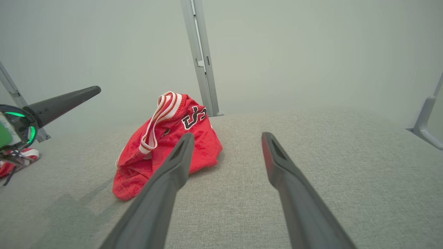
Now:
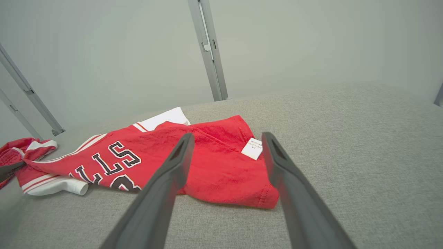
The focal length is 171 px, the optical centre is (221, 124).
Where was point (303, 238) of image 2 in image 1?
on the gripper
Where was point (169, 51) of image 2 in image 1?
[163, 64]
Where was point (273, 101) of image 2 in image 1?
[261, 122]
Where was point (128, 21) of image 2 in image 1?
[124, 33]
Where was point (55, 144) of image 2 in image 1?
[37, 153]
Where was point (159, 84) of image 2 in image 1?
[151, 96]
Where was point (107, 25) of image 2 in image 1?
[102, 35]
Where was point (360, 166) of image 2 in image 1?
[338, 195]
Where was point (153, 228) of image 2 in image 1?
on the gripper
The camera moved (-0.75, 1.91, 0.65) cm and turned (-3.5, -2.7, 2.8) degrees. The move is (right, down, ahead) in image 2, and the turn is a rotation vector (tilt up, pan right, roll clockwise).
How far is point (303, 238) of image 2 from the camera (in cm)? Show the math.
In image 1: it moves with the camera, so can't triangulate
Depth by eye ≈ 5.8 cm
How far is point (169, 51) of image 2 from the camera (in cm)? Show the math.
In image 1: (163, 64)
Lens distortion: small
With the camera's turn undone = (163, 64) rotated by (3.5, 2.7, -2.8) degrees = (168, 56)
Shift in y = 56 - 51 = 5 px, too small to triangulate
Depth by eye ≈ 72.6 cm
